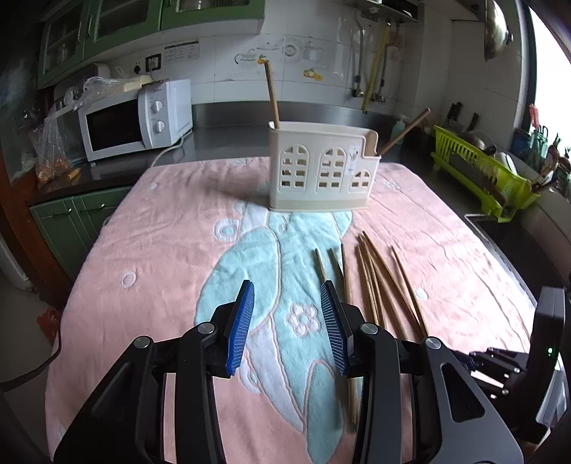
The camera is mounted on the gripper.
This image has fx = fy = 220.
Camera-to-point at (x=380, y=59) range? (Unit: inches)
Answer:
32.2 in.
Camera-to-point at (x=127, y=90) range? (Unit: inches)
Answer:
20.5 in.
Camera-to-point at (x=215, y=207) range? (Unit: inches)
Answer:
15.1 in.
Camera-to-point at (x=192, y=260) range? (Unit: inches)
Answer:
11.1 in.
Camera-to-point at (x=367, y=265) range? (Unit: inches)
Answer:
11.7 in.
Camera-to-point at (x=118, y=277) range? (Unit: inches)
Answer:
9.4 in.
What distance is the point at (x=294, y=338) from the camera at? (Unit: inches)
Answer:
8.4 in.
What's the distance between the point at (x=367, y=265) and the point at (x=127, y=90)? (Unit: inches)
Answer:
36.6 in.
